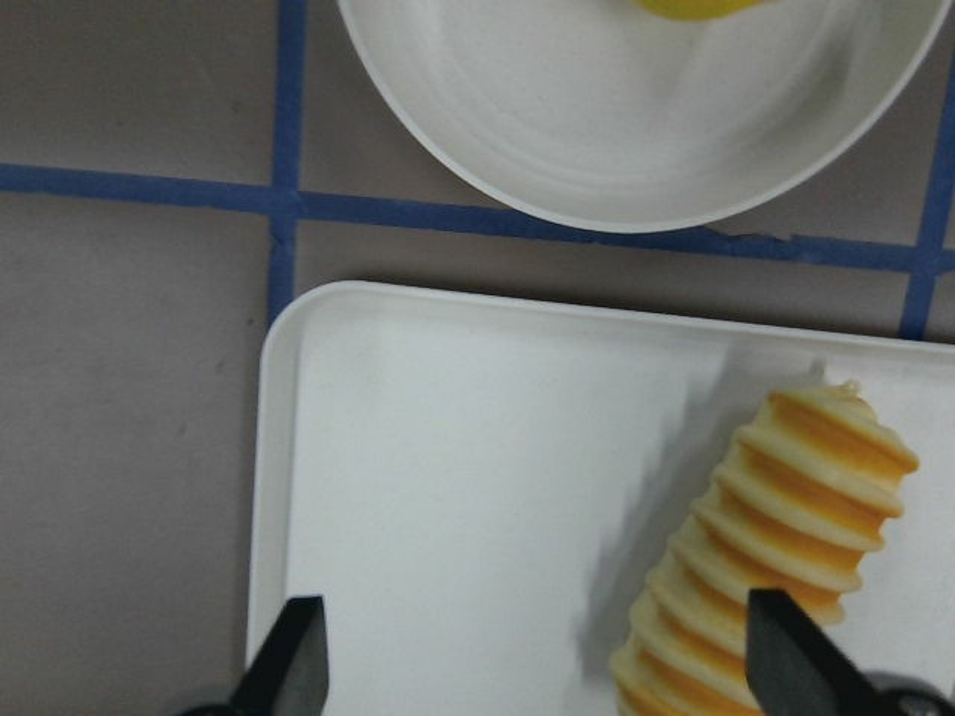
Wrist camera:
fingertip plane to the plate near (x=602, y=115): 3.9 inches
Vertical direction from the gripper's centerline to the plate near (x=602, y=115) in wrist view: up
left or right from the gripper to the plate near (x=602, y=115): right
